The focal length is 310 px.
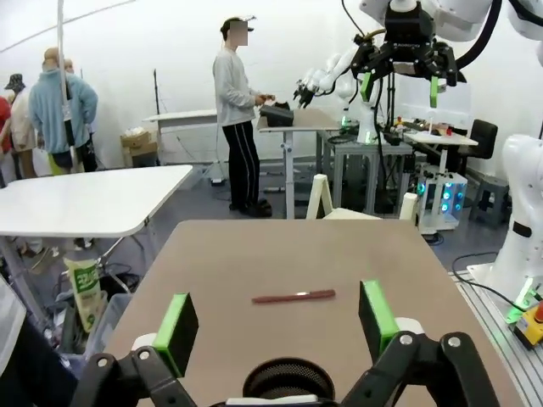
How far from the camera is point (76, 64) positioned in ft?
11.423

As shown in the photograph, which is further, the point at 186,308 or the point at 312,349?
the point at 312,349

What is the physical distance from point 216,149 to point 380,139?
227.4 centimetres

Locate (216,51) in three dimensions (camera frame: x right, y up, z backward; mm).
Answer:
(-709, 2008, -3513)

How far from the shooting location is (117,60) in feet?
11.500

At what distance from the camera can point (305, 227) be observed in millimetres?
735

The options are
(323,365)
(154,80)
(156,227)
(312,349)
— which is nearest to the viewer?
(323,365)

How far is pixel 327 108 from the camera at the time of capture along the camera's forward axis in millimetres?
3536

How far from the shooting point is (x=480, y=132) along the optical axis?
8.224 feet

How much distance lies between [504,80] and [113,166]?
5235 millimetres

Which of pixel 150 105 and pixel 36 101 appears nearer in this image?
pixel 36 101

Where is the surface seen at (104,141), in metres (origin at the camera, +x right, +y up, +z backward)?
(-2.454, 1.000, -3.969)

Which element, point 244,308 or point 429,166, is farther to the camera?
point 429,166

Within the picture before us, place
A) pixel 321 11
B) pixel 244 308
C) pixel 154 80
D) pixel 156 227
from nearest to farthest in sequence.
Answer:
pixel 244 308
pixel 156 227
pixel 321 11
pixel 154 80

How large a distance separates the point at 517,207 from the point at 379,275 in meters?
0.379

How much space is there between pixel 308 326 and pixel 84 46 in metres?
4.735

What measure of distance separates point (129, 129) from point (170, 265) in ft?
12.250

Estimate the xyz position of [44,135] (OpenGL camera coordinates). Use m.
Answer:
(-1.906, 0.621, -2.023)

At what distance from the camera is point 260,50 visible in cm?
351.4

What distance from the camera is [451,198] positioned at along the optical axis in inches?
98.84

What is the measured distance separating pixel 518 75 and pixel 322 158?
240.5cm

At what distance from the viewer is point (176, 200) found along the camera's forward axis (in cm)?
332.1

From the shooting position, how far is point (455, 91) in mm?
1968
